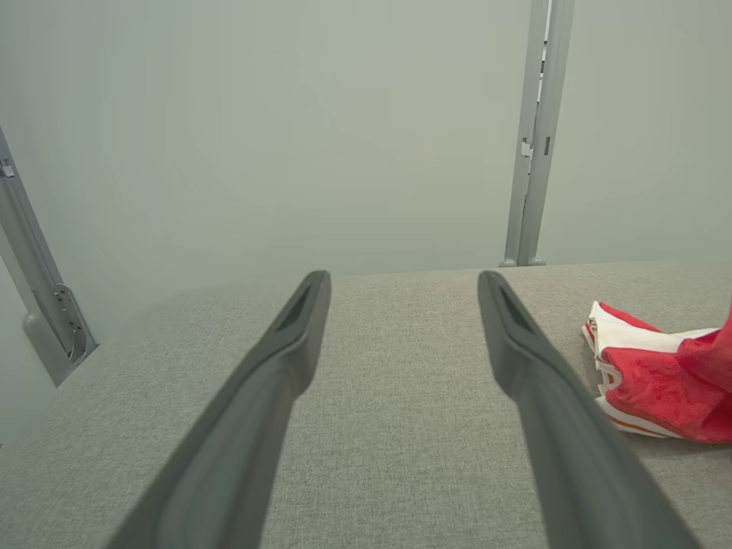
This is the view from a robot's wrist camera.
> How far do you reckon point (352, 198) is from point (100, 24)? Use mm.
Roughly 513 millimetres.
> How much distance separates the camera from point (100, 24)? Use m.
Maybe 0.605 metres.
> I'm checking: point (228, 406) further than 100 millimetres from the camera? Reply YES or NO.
NO
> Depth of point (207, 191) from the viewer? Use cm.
73.9 centimetres, roughly.
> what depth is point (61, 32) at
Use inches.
Point (61, 32) sits about 24.0 inches away.
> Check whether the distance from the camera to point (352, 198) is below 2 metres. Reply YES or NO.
YES
